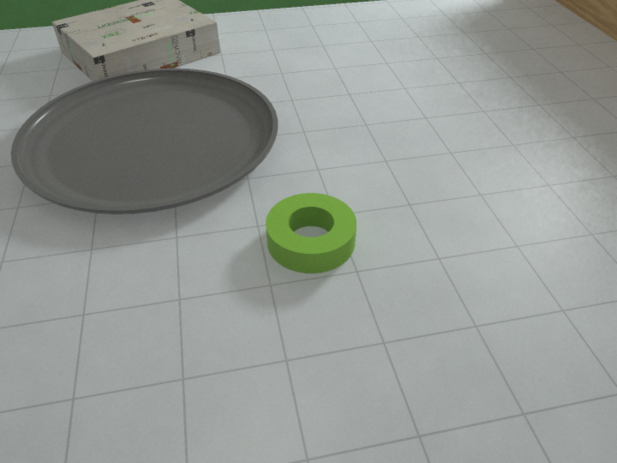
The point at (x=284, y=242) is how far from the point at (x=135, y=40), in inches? 12.8
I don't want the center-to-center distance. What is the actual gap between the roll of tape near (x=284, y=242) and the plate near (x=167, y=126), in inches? 1.8
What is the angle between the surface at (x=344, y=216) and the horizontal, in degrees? 0
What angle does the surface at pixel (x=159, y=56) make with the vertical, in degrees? 0
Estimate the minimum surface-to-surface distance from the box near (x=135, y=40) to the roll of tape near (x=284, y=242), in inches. 10.8
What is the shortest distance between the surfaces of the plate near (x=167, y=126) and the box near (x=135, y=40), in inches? 0.2
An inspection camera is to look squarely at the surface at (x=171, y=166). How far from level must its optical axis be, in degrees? 90
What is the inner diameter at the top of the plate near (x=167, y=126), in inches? 8.5
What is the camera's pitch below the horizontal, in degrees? 43
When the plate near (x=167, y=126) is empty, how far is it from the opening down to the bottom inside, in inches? 0.5
